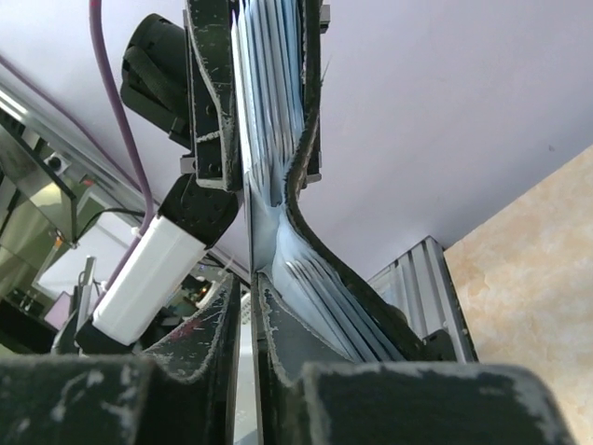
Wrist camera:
Q1. How much farther off is the surface at x=474, y=201 than the surface at x=462, y=70 (cm)? Leave out the unit.
A1. 9.6

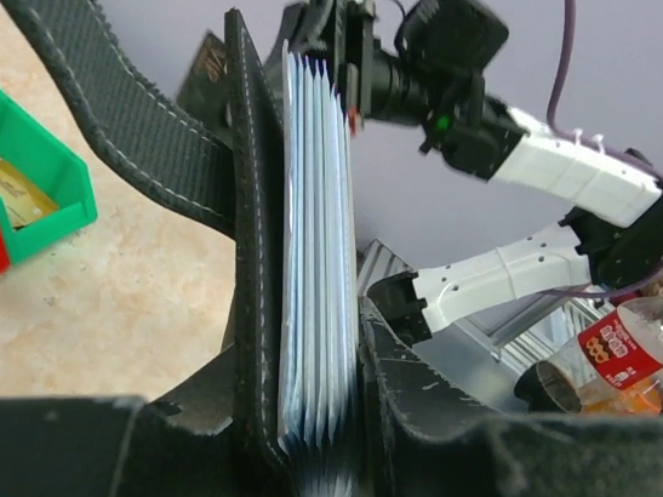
Q2. How much farther off is the surface at x=133, y=342 than the surface at x=411, y=70 (cm)? Leave out the unit.
A2. 13.1

